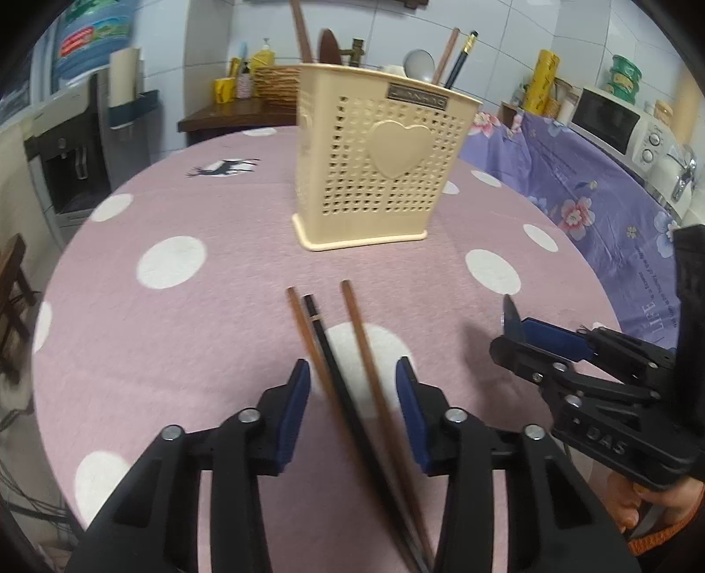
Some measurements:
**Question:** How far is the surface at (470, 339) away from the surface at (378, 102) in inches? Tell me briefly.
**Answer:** Estimated: 7.4 inches.

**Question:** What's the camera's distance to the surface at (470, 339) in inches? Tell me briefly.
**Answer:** 7.7 inches.

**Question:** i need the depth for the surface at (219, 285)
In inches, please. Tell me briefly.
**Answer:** The surface at (219, 285) sits about 7.6 inches away.

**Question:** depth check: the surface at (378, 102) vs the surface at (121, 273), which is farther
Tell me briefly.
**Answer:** The surface at (121, 273) is further.

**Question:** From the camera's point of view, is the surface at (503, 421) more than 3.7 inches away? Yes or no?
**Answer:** Yes

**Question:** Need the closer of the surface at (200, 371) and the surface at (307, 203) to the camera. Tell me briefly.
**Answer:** The surface at (200, 371) sits closer.

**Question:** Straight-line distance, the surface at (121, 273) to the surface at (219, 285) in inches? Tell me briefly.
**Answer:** It's about 4.4 inches.

